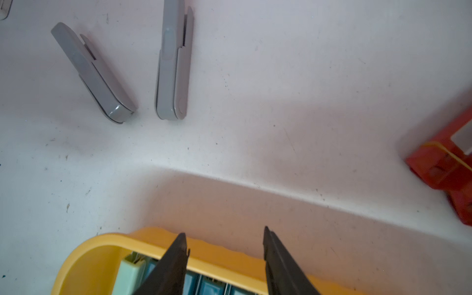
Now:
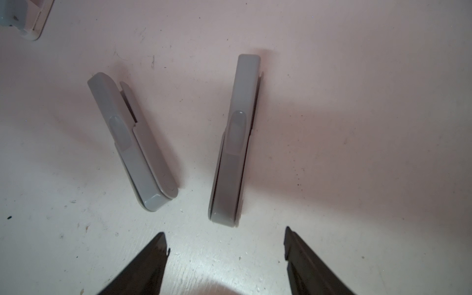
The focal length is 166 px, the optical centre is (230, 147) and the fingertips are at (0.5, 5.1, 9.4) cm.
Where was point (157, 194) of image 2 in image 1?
[118, 105]
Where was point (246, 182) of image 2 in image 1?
[187, 91]
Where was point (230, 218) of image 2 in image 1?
[171, 108]
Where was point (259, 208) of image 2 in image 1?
[199, 109]
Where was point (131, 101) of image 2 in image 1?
[91, 48]
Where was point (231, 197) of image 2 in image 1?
[168, 92]
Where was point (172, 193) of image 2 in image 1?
[131, 107]
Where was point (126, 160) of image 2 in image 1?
[90, 84]
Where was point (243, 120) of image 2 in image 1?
[172, 34]
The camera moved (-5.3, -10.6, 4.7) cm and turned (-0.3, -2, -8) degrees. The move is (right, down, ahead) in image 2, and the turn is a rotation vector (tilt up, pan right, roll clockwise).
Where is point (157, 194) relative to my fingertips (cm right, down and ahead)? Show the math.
Same point in image 1: (118, 105)
Lens distortion: small
Corrected for the turn = (118, 105) rotated by (0.3, 2, 8) degrees = (133, 91)
Parallax in y = 91 - 194 = -103 px
Pixels from centre = 91 - 147 = -56 px
Depth = (focal length · move down - pixels from centre · move ahead) / parallax = (166 · (-10.6) - (-56) · 4.7) / (-103) = (-1759.6 - (-263.2)) / (-103) = -1496.4 / (-103) = 14.5 cm
Right of the camera ≈ -6.4 cm
Down from the camera ≈ 3.8 cm
Offset = (right, down, depth) - fingertips = (-6.4, 3.8, 14.5) - (0.5, 5.1, 9.4) = (-6.9, -1.3, 5.1) cm
Between the fingers? no
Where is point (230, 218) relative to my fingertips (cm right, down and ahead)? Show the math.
Same point in image 1: (171, 108)
Lens distortion: small
Corrected for the turn = (171, 108) rotated by (0.3, 2, 8) degrees = (183, 100)
Parallax in y = 100 - 218 = -118 px
Pixels from centre = 100 - 147 = -47 px
Depth = (focal length · move down - pixels from centre · move ahead) / parallax = (166 · (-10.6) - (-47) · 4.7) / (-118) = (-1759.6 - (-220.9)) / (-118) = -1538.7 / (-118) = 13.0 cm
Right of the camera ≈ 0.1 cm
Down from the camera ≈ 5.2 cm
Offset = (right, down, depth) - fingertips = (0.1, 5.2, 13.0) - (0.5, 5.1, 9.4) = (-0.4, 0.1, 3.6) cm
Between the fingers? no
